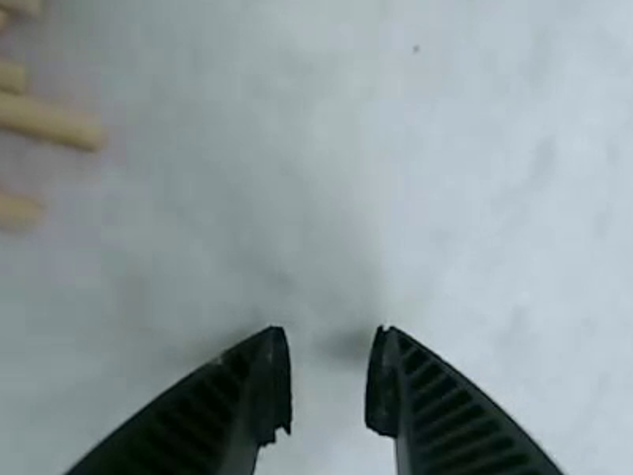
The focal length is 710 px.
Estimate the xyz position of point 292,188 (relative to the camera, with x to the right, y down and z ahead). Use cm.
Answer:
(-0.5, -1.0, 14.2)

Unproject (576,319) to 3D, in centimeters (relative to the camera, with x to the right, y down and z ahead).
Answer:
(5.8, 1.8, 15.5)

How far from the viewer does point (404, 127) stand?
0.468 feet

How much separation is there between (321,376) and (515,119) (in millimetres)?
67

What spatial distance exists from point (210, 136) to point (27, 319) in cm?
5.0

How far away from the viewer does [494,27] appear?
0.463 ft

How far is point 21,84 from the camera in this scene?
4.88 inches

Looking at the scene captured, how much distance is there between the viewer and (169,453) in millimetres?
98

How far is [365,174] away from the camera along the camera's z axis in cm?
14.3

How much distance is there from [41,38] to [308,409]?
0.289 feet

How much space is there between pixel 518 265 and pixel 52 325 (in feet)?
0.31

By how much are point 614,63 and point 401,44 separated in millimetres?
45

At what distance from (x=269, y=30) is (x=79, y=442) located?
0.294 ft

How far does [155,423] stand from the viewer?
0.10m

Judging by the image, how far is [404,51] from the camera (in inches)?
5.51

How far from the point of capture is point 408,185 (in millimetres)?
145

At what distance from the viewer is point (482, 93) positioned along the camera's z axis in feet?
0.47

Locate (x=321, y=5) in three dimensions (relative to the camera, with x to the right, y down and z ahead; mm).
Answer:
(1, -43, 136)
